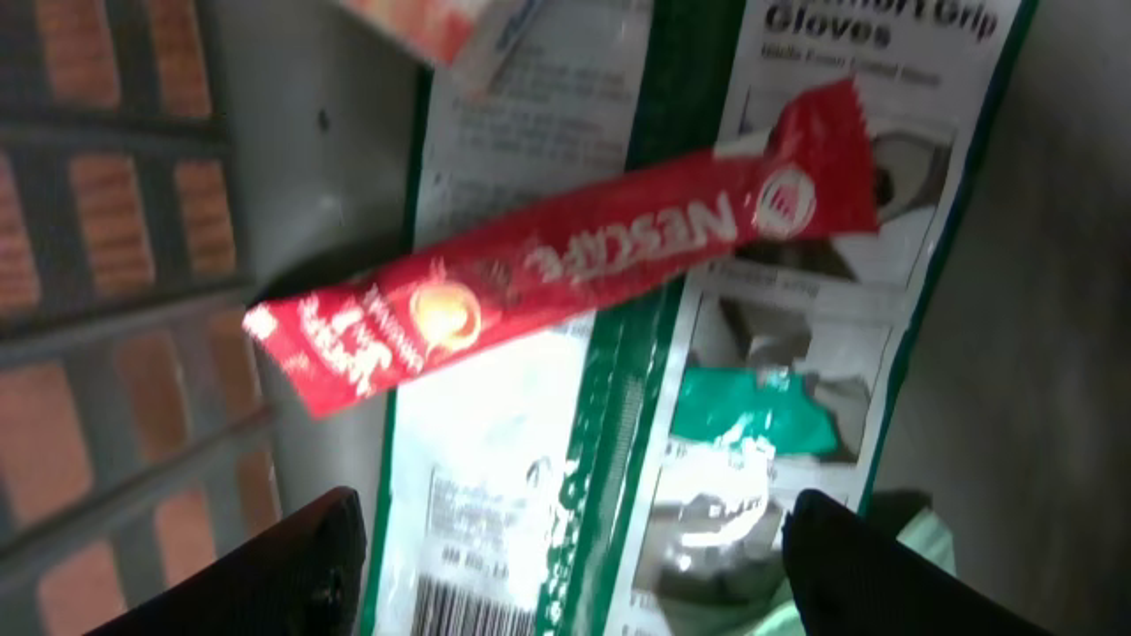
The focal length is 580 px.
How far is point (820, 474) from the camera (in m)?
0.151
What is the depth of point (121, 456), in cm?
11.1
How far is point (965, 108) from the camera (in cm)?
12.9
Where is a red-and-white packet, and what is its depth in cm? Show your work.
Position in the image: (587, 248)
Endpoints: (271, 353), (869, 151)
Span in pixels = sqrt((869 - 271)^2 + (353 - 151)^2) = 631 px
Physical span: about 15.0 cm
Distance from the camera = focal length * physical span / span in pixels = 580 * 15.0 / 631 = 13.8 cm
